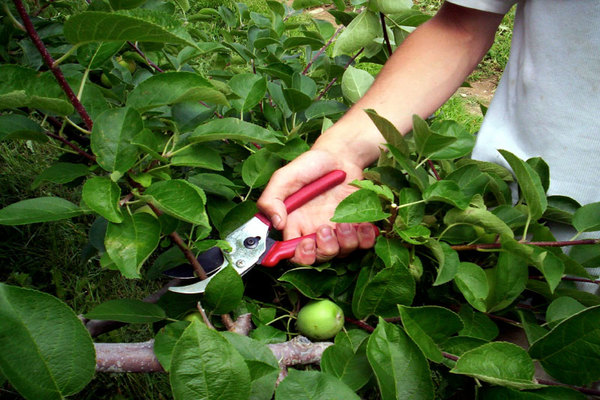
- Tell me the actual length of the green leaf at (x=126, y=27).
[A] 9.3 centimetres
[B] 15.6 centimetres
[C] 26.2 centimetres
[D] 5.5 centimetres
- A
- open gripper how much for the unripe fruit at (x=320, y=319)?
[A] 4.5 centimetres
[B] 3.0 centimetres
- A
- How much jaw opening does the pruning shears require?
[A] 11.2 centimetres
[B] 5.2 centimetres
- B
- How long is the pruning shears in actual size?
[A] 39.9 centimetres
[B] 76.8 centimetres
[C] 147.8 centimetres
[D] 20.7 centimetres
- D
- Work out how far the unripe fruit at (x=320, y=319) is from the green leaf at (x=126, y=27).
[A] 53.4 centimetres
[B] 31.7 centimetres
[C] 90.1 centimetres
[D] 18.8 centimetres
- B
